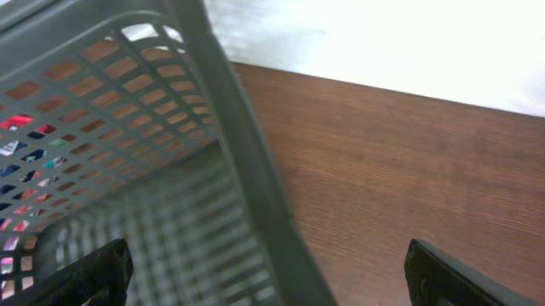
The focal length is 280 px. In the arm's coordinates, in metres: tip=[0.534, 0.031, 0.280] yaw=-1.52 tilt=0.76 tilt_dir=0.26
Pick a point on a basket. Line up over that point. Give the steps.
Basket: pixel (137, 165)
Where the gripper would land: (274, 252)
Offset right in the image: about -0.232 m
Offset up in the image: about 0.103 m
Image right, in the arm's axes = (cos(yaw), sin(yaw)) = (cos(-1.52), sin(-1.52)) = (0.051, -0.999)
Image up, in the arm's axes = (-sin(yaw), cos(yaw)) = (0.999, 0.051)
Move = offset right * image right + offset up * image up = -0.232 * (0.051, -0.999) + 0.103 * (0.999, 0.051) = (0.091, 0.237) m
Target = tip + move = (0.534, 0.031) + (0.091, 0.237) = (0.625, 0.268) m
Length of the move = sqrt(0.091^2 + 0.237^2) = 0.254 m
Lined up already (within 0.02 m)? 0.254 >= 0.02, so no
